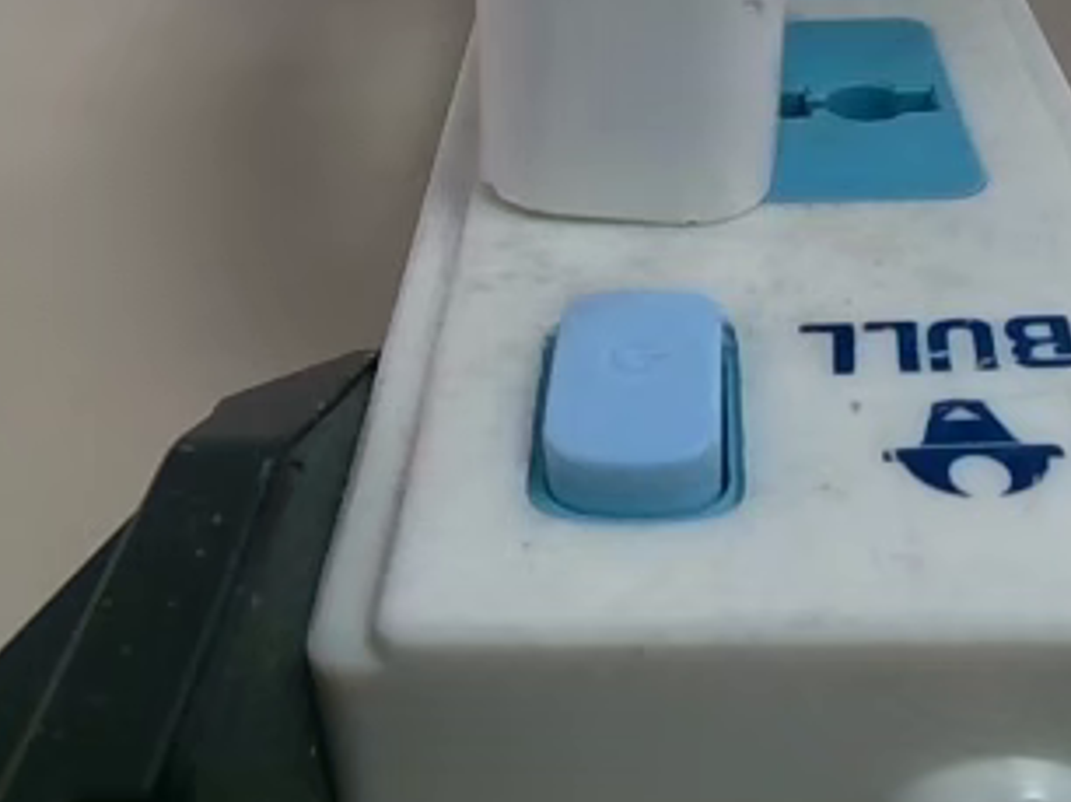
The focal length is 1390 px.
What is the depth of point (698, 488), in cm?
8.2
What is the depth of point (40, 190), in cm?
17.6
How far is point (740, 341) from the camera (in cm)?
9.4
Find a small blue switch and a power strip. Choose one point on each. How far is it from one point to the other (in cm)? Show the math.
Small blue switch: at (631, 443), depth ≈ 8.2 cm
Power strip: at (988, 593), depth ≈ 7.6 cm
Gap in the image plane ≈ 2.1 cm
Depth gap = 8.2 - 7.6 = 0.6 cm
Straight-line distance = √(gap in the image plane² + depth gap²) = √(2.1² + 0.6²) = 2.2 cm
